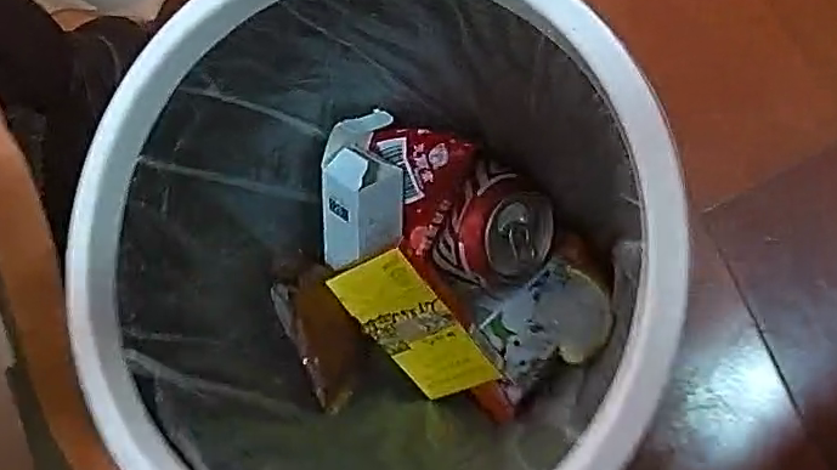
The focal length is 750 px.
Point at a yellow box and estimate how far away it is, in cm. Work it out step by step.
Pixel: (383, 294)
Edge pixels: (360, 263), (465, 390)
Size in the image = sqrt((465 - 360)**2 + (390 - 263)**2) = 165 px
Physical size ~ 9.8 cm
Depth = focal length * physical size / size in the image = 750 * 9.8 / 165 = 44.5 cm
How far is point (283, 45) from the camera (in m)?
0.31
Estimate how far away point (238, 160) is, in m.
0.35
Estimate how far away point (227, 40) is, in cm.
29.0
